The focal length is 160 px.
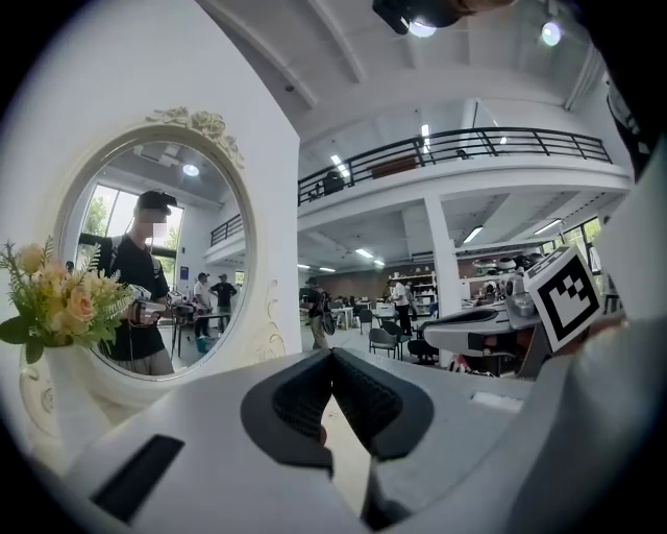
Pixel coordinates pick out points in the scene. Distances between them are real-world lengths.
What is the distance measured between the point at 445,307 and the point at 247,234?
2305mm

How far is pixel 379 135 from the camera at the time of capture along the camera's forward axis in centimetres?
309.9

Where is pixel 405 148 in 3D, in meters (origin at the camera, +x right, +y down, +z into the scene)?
(1.405, -2.316, 2.460)

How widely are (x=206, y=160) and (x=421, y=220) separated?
3378mm

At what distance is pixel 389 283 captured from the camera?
16.401ft

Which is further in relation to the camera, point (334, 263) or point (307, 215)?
point (334, 263)

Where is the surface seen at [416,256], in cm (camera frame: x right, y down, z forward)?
(272.2, -38.1, 480.5)

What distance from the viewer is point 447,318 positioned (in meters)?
0.170

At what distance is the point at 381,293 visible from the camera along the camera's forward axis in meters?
5.052

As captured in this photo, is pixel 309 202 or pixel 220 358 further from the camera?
pixel 309 202

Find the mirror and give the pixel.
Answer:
[146, 270]

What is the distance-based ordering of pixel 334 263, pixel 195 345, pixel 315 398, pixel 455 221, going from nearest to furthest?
pixel 315 398 → pixel 195 345 → pixel 455 221 → pixel 334 263

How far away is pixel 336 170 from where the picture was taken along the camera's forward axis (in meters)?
3.087

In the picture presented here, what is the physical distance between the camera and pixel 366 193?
233.8 centimetres

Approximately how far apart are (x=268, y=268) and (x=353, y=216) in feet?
7.598

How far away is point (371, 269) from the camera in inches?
207.61

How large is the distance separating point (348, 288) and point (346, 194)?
11.647 ft

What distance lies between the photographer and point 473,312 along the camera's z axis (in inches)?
6.01
